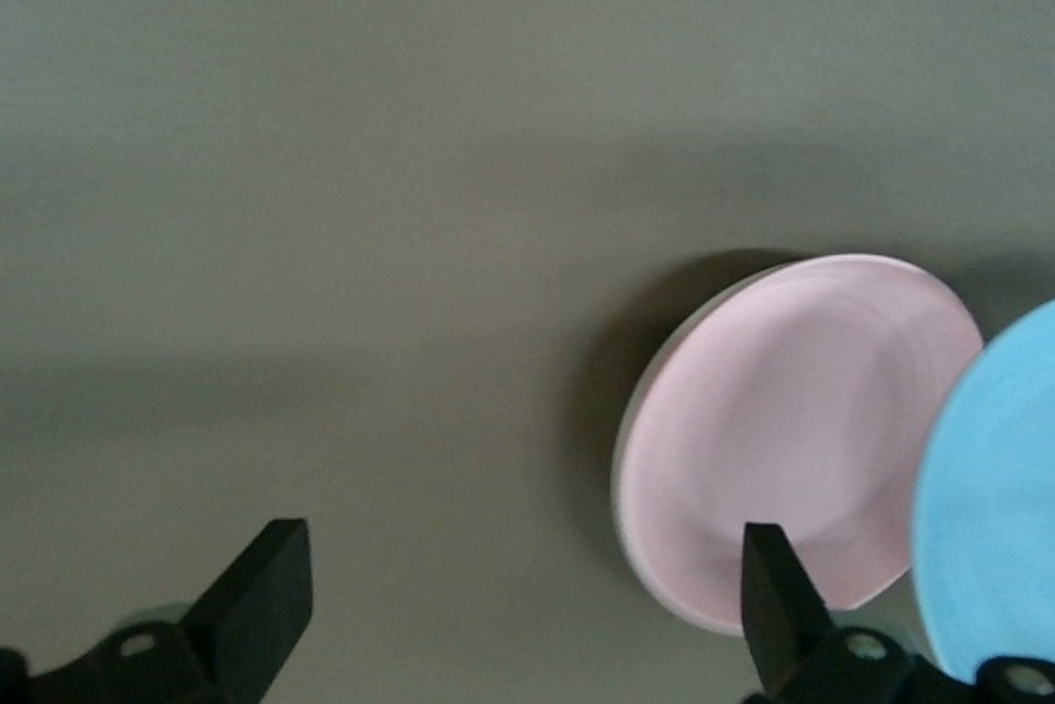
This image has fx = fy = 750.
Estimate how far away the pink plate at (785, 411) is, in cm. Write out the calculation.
Physical size ≈ 19.0 cm
Edge pixels: (719, 630), (845, 255)
Apparent size = sqrt((845 - 719)^2 + (630 - 255)^2) = 396 px
Distance = focal length * physical size / apparent size = 750 * 19.0 / 396 = 36.0 cm
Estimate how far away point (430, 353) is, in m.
0.329
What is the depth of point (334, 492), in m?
0.333
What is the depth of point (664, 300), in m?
0.349
